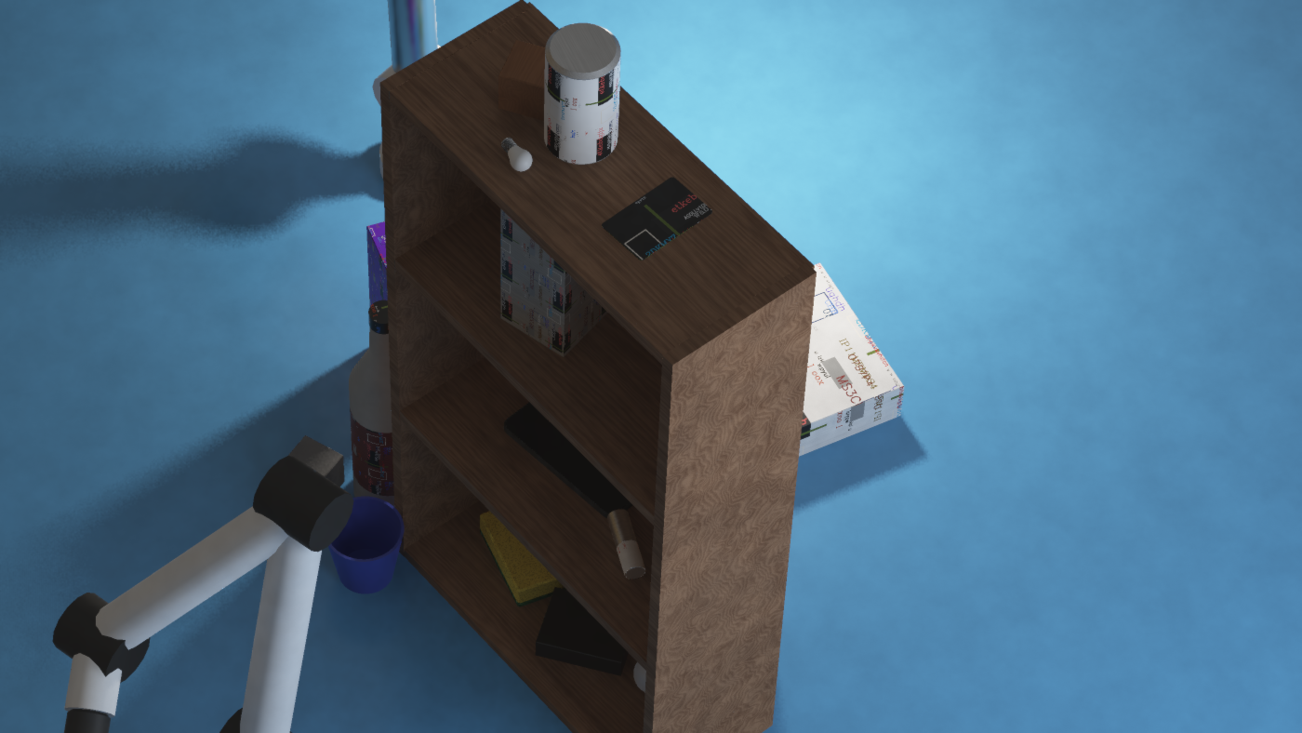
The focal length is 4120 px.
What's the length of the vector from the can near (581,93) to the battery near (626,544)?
The 3D distance between the can near (581,93) and the battery near (626,544) comes to 0.57 metres.
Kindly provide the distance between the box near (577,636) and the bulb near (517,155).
A straight line from the box near (577,636) to the bulb near (517,155) would be 0.72 metres long.
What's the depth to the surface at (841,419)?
Measured from the camera, the surface at (841,419) is 4.36 metres away.
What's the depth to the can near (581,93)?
The camera sees the can near (581,93) at a depth of 3.58 metres.
